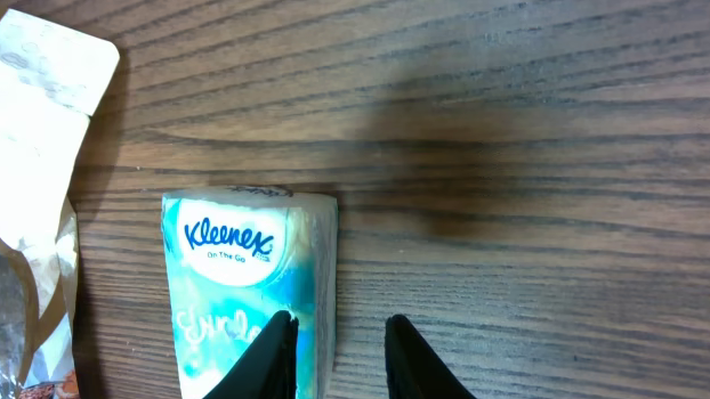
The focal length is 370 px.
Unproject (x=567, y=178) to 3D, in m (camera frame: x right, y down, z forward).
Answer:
(0.062, -0.006, 0.108)

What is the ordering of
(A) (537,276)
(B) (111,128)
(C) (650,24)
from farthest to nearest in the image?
(B) (111,128) → (A) (537,276) → (C) (650,24)

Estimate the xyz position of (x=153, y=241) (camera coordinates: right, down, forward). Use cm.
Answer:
(-8.3, 1.7, 15.1)

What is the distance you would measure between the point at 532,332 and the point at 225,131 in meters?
0.125

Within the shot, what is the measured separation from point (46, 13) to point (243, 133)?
9.4 cm

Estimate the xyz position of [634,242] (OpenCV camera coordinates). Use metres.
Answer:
(0.081, 0.012, 0.107)

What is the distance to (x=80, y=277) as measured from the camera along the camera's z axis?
0.546 ft

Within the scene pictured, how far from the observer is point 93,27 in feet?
0.446

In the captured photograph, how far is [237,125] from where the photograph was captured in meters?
0.130

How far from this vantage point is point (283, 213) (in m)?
0.102

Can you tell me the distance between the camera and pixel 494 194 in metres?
0.114

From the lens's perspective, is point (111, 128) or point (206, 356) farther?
point (111, 128)

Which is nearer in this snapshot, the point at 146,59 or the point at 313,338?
the point at 313,338

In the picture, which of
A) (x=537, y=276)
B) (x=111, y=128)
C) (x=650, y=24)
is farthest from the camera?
(x=111, y=128)

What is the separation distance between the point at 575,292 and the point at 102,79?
0.174 meters

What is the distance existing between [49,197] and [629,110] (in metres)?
0.190

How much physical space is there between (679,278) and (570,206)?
1.43 inches

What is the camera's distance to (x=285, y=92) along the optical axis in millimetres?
123

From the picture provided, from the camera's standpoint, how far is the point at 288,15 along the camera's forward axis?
0.117 metres

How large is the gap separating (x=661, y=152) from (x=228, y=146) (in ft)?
0.437

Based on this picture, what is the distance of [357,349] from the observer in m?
0.138

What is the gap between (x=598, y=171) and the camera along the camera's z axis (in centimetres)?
10.6
